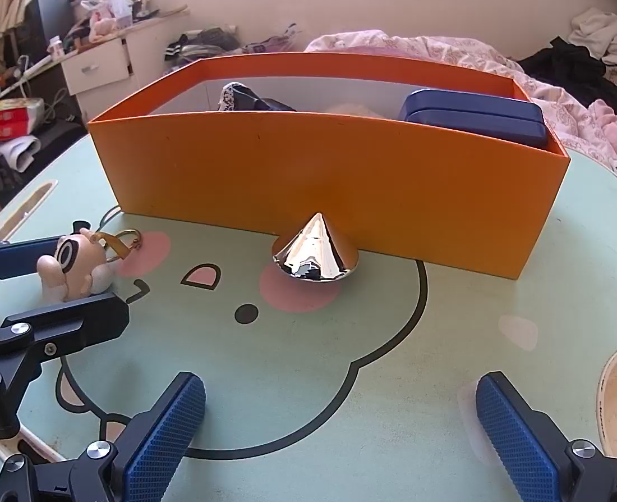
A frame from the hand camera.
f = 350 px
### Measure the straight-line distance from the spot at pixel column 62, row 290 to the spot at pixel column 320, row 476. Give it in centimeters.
13.4

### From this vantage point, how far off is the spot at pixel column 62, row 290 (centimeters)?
12.9

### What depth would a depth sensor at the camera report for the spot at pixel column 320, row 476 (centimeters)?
9.0

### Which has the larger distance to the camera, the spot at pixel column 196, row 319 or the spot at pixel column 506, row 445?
spot at pixel column 196, row 319

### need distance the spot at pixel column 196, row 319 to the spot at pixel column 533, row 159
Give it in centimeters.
14.8

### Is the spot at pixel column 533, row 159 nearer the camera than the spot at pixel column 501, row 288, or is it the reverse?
spot at pixel column 533, row 159

